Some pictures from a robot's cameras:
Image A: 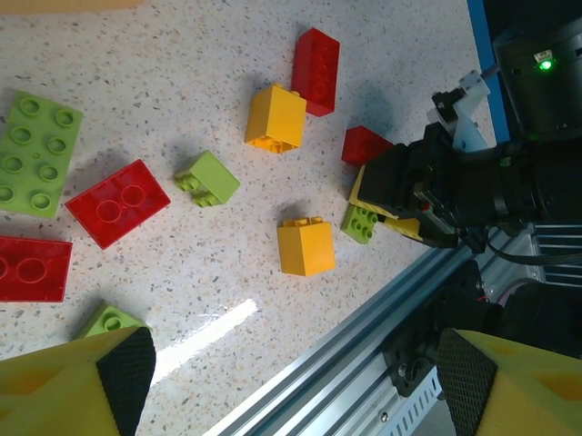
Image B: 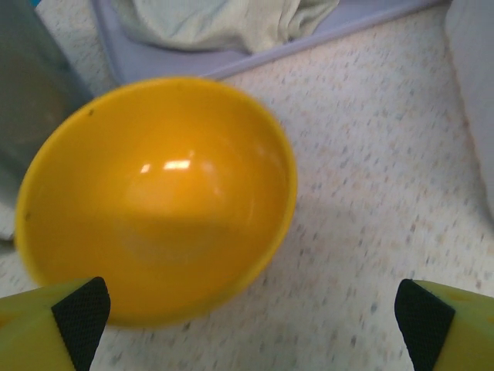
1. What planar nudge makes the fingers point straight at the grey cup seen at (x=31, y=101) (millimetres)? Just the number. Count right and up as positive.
(-91, 48)
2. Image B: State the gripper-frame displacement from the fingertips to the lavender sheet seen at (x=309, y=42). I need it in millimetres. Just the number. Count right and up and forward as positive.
(42, 66, 183)
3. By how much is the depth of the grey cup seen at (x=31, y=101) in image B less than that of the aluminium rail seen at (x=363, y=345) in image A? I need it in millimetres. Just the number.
229
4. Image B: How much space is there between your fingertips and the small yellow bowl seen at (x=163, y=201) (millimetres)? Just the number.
89
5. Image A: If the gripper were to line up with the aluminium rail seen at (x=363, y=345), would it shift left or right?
right
